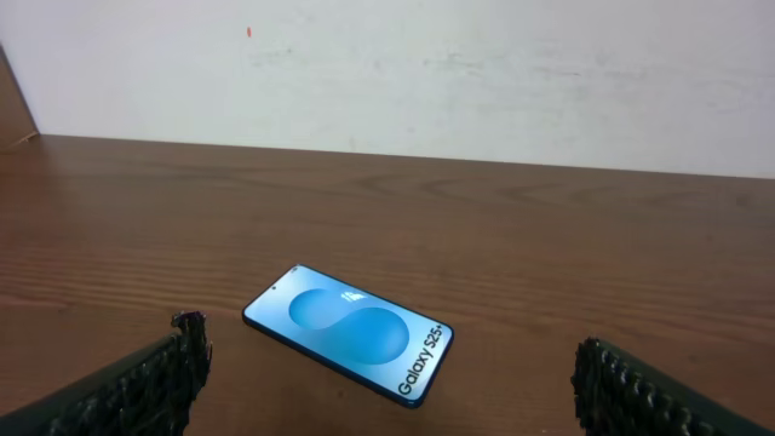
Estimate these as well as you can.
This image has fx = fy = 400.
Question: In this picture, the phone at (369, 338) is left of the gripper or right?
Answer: left

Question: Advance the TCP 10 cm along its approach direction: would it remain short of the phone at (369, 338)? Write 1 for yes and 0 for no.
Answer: 1

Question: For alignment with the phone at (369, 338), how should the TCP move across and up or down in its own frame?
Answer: left: 1.5 cm; down: 14.3 cm

